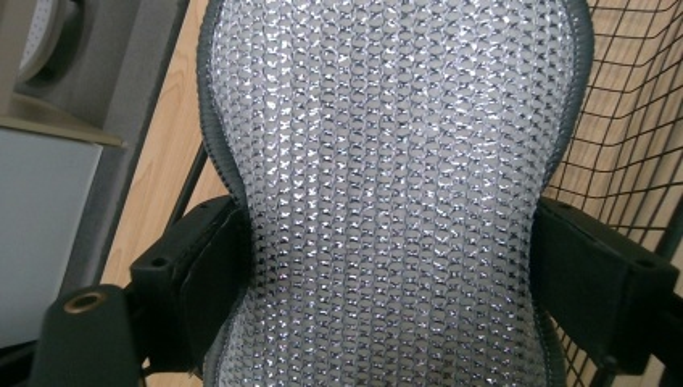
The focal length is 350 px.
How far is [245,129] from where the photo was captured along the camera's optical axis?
0.256ft

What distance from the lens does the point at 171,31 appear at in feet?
3.731

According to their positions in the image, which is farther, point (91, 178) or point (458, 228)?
point (91, 178)

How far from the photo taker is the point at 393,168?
77mm

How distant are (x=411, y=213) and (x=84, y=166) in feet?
4.537

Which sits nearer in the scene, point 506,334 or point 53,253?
point 506,334

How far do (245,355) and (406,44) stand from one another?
0.263ft

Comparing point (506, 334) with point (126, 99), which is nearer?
point (506, 334)

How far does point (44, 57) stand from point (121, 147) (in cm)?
56.5

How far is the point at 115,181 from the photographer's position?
123.5 cm

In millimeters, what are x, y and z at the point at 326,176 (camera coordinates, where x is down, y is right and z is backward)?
(-4, -3, -78)

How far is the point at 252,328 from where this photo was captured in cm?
8.4

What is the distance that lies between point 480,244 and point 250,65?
64 mm

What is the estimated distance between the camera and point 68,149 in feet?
3.569

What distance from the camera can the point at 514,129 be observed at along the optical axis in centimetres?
7.5

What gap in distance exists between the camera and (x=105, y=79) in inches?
49.84

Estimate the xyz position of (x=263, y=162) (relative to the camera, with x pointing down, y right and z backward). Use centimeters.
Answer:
(-0.7, -1.7, -7.8)

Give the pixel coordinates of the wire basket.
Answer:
(629, 137)
